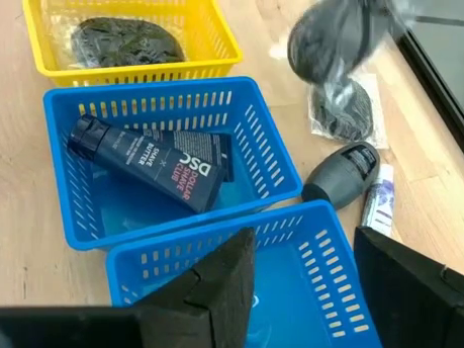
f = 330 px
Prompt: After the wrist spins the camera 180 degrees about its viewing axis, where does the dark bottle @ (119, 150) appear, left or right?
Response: right

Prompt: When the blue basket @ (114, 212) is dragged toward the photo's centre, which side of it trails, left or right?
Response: left

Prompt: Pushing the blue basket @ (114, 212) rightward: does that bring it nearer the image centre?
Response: yes

